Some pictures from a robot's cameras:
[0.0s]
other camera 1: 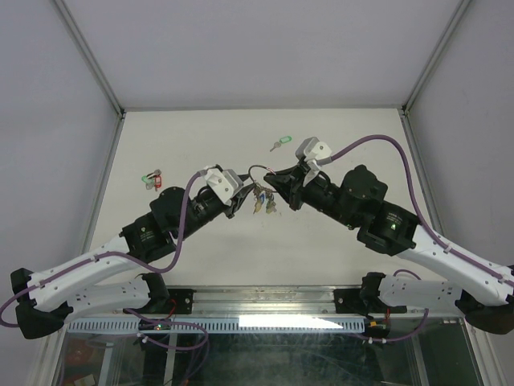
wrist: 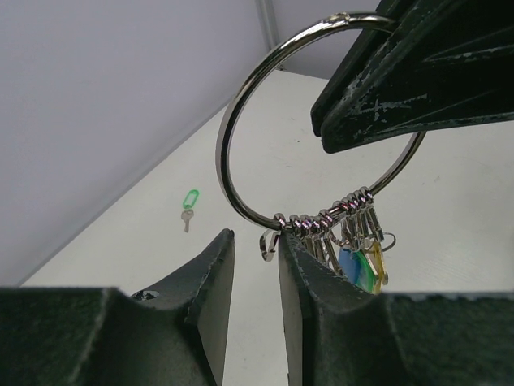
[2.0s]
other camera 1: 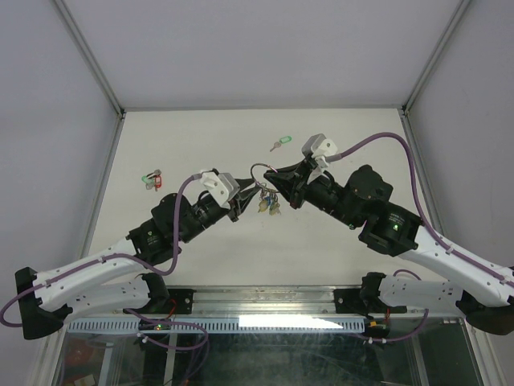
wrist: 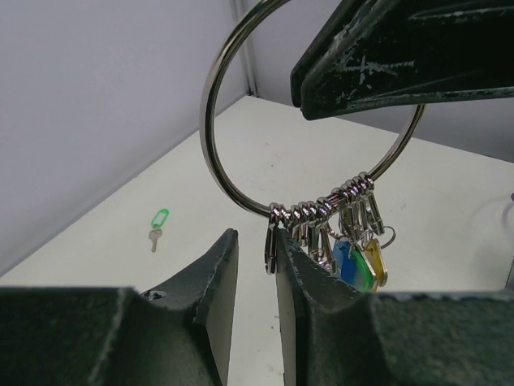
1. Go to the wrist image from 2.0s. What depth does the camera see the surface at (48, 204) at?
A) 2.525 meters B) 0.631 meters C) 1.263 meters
B
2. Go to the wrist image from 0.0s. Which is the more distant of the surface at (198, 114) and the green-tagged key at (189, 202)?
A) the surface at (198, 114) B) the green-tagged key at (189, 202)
A
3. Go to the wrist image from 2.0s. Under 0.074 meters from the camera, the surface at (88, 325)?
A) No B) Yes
B
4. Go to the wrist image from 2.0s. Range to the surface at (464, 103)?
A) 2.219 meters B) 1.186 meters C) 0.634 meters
C
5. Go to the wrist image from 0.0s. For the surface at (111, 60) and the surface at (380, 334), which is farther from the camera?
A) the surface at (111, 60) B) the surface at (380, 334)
A
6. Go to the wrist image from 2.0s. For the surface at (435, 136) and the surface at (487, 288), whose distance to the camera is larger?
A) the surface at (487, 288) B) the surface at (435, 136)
B
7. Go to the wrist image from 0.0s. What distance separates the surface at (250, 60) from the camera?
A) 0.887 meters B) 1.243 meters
A
